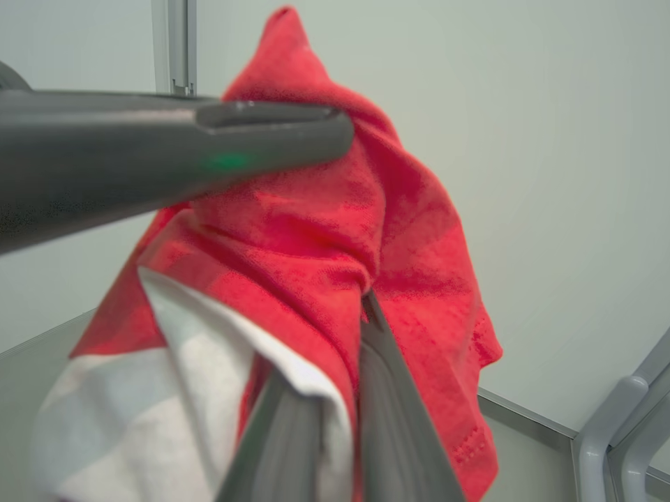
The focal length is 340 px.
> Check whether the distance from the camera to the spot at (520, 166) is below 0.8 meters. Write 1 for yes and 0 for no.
1
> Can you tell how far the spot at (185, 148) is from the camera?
6.4 centimeters.
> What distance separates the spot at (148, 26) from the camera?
57.6 centimeters.
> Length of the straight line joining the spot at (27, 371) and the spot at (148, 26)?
68.8 centimeters.
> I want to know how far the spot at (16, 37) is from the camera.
42.9 centimeters.
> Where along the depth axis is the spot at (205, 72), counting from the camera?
71.6 centimeters.
